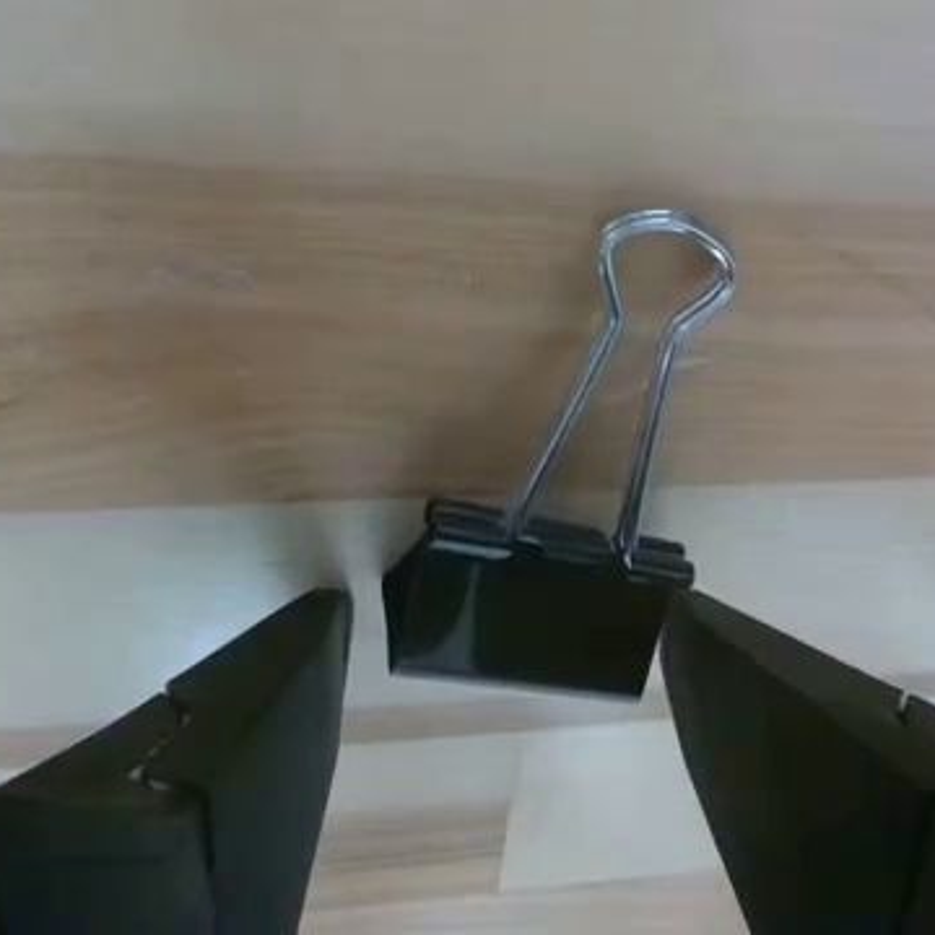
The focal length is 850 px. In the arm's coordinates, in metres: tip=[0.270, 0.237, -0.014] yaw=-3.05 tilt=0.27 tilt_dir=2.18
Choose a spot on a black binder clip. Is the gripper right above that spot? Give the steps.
Black binder clip: pixel (523, 598)
Going straight down, the gripper lands at: (509, 614)
Error right in the picture ≈ 0.000 m
Error up in the picture ≈ 0.008 m
Picture right, in the arm's axes = (cos(yaw), sin(yaw)) = (cos(-3.05), sin(-3.05)) = (-0.996, -0.091)
Picture up, in the arm's axes = (-sin(yaw), cos(yaw)) = (0.091, -0.996)
Move = error right × picture right + error up × picture up = 0.000 × (-0.996, -0.091) + 0.008 × (0.091, -0.996) = (0.001, -0.008) m
New position = tip + move = (0.270, 0.237) + (0.001, -0.008) = (0.271, 0.229) m
Length of the move = √(0.001² + (-0.008)²) = 0.008 m
Lined up (within 0.02 m)? 0.008 < 0.02, so yes
